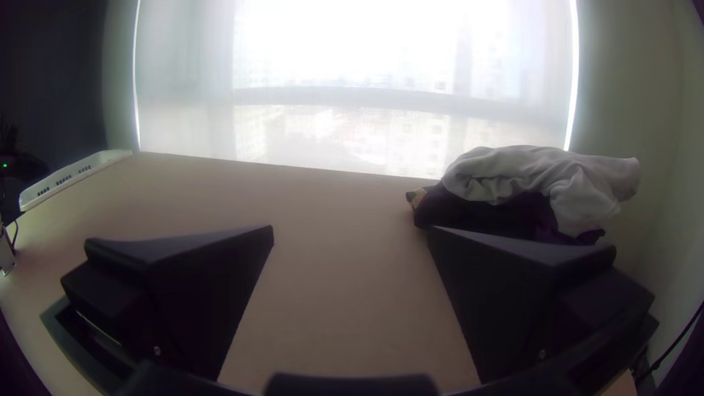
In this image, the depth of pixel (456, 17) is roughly 59 cm.
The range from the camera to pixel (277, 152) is 83 cm.
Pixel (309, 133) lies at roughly 79 cm from the camera.
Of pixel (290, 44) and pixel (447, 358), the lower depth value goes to pixel (447, 358).
